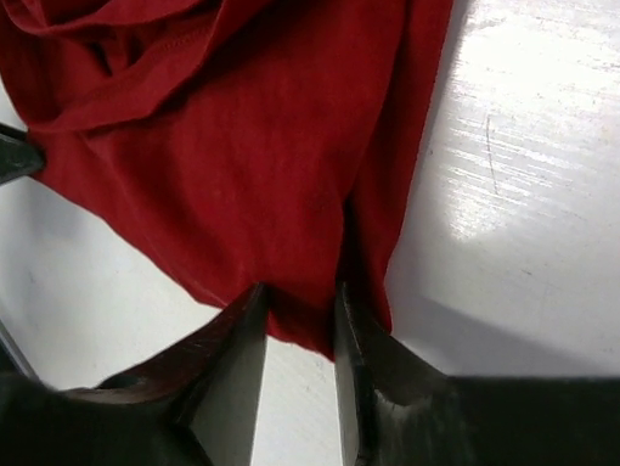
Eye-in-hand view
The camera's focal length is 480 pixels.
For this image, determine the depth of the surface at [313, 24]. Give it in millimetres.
152 mm
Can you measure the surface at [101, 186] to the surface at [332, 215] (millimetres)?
158 mm
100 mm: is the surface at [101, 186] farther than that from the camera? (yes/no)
yes
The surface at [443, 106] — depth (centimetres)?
13.8 cm
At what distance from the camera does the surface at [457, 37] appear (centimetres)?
13.3 cm
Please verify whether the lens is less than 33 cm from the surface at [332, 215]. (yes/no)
yes
